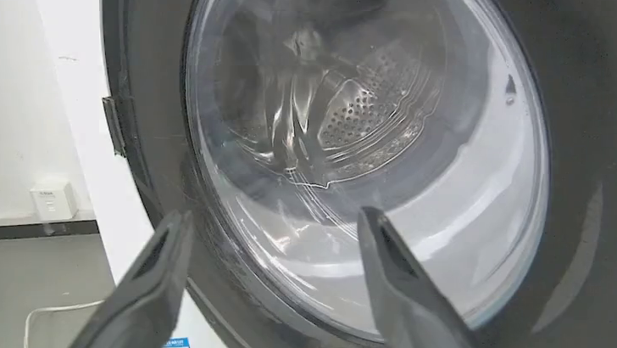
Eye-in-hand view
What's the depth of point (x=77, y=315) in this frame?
Approximately 32.2 in.
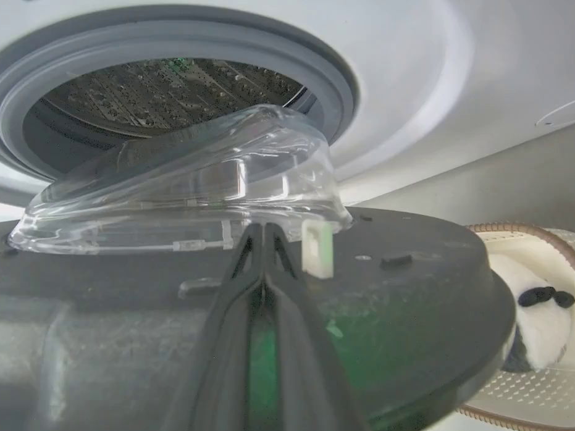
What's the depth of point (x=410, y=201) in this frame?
Approximately 25.5 in.
